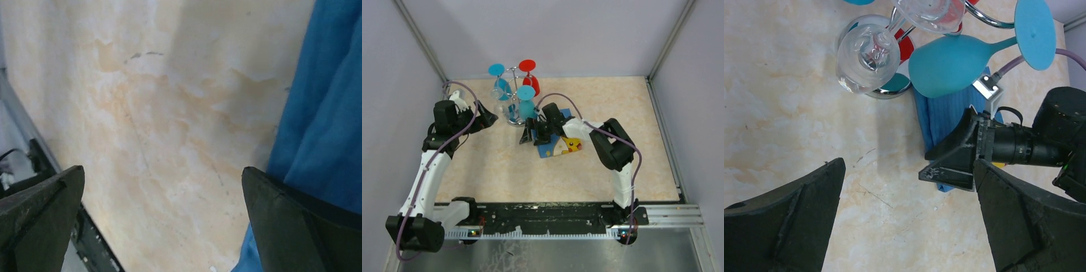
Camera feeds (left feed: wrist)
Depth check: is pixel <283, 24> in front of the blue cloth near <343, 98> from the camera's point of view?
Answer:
No
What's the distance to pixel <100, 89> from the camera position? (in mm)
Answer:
Depth: 261 mm.
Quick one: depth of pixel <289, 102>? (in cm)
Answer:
The depth is 11.5 cm.
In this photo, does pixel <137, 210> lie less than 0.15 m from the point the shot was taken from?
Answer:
No
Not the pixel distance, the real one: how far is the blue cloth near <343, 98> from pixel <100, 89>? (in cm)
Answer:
Looks like 21.8 cm.
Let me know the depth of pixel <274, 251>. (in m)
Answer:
About 0.110 m.
